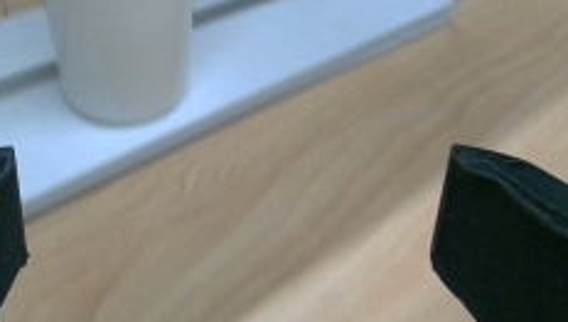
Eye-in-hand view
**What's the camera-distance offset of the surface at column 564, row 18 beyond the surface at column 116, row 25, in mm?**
226

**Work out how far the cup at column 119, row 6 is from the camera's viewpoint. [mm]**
218

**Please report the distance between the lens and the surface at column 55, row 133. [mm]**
257

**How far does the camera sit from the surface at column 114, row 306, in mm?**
201

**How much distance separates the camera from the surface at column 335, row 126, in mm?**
307

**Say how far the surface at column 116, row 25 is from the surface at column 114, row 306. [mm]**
118

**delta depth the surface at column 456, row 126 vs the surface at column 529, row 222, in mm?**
236

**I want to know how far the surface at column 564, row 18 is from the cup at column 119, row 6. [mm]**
364

